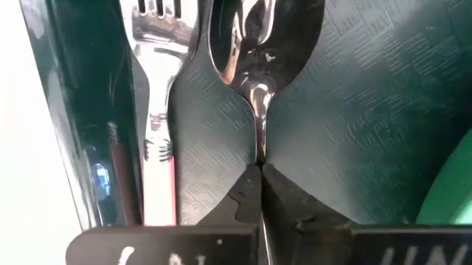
For the TCP to aim directly at the silver spoon @ (x=258, y=43), the required in-plane correction is 0.2 cm left and 5.7 cm up.
The left/right displacement of the pink-handled fork @ (x=157, y=126) relative to the tool tip is 4.6 cm left.
